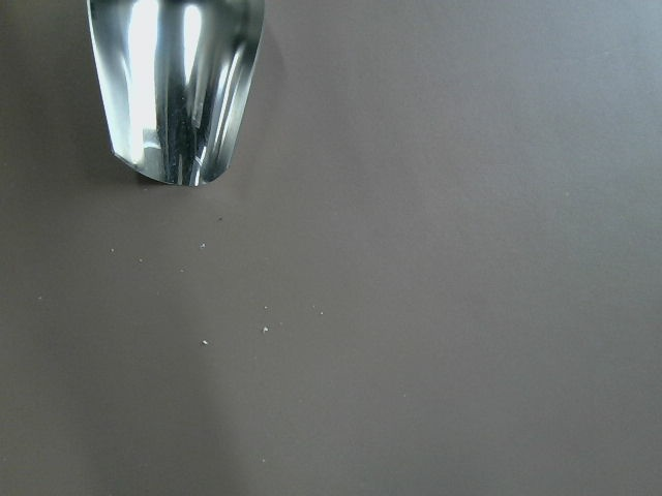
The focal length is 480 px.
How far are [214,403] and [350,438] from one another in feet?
0.303

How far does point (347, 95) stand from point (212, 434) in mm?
238

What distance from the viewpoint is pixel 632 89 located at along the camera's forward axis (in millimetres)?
323

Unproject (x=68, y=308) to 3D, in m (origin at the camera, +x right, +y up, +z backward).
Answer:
(-0.167, -0.039, -0.302)

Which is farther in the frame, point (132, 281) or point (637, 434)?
point (637, 434)

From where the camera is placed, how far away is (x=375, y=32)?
1.016ft

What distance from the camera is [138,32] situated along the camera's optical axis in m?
0.270

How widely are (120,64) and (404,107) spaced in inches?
6.80

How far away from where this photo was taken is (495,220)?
1.050 feet

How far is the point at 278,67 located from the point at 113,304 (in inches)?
7.26

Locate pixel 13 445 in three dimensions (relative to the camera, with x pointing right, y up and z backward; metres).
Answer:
(-0.203, -0.127, -0.303)

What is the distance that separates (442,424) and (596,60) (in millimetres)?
266

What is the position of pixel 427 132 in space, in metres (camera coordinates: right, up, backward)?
(0.063, 0.075, -0.315)

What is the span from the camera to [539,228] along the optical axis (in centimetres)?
32.2

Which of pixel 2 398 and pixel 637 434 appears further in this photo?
pixel 637 434

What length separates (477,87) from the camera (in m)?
0.316

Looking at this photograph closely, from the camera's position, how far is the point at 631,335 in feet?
1.082

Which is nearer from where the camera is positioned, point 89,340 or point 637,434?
point 89,340

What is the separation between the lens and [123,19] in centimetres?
26.6

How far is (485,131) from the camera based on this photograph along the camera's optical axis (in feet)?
1.041

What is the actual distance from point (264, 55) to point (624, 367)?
0.322 m
